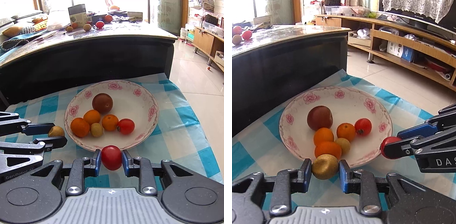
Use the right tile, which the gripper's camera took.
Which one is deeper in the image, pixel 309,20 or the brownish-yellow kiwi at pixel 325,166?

pixel 309,20

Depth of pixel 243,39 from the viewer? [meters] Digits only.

0.310

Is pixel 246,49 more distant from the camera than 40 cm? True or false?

False.

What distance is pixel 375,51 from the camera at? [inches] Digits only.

47.8

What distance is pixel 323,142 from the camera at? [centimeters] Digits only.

19.7

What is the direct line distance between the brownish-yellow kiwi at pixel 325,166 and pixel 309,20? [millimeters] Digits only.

2140

